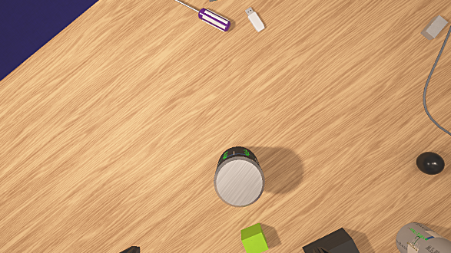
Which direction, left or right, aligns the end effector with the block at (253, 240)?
Right

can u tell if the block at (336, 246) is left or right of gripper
Right

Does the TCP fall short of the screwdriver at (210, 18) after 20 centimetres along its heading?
Yes

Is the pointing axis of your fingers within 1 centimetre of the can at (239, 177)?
No

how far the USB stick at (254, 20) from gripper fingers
~41.5 centimetres

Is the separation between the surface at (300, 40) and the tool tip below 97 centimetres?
Yes

